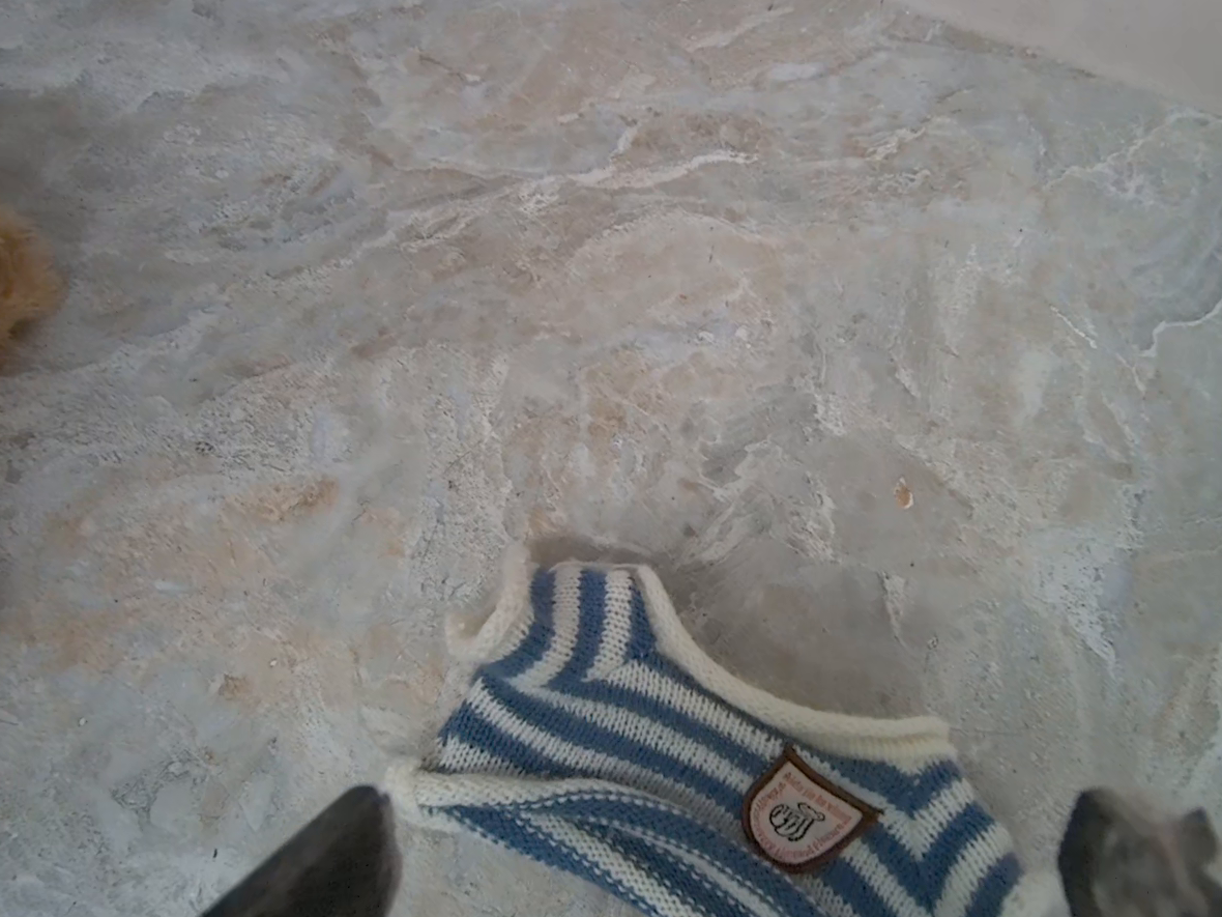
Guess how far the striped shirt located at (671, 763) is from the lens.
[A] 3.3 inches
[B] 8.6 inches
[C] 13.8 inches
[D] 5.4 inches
[B]
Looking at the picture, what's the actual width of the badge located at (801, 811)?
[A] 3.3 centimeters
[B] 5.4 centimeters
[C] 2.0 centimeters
[A]
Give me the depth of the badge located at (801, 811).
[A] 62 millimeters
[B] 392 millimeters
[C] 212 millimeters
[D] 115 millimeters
[C]
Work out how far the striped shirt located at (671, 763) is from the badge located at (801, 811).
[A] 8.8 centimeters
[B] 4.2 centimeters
[B]
